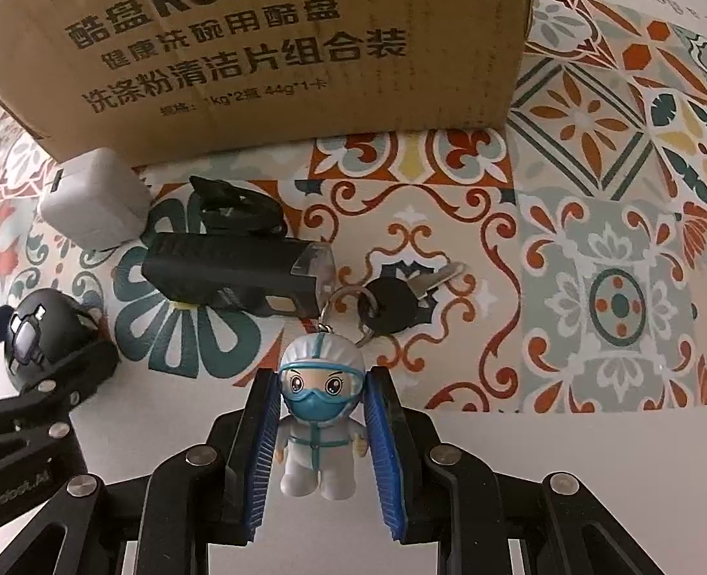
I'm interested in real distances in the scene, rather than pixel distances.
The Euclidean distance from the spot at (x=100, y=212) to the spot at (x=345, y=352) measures 0.12 m.
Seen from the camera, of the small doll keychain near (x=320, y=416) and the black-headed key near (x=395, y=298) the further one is the black-headed key.
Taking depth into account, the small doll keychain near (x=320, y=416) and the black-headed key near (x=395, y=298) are 0.06 m apart.
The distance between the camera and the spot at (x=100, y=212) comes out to 0.15 m.
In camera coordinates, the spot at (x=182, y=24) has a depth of 0.11 m.
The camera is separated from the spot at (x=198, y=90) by 0.14 m.
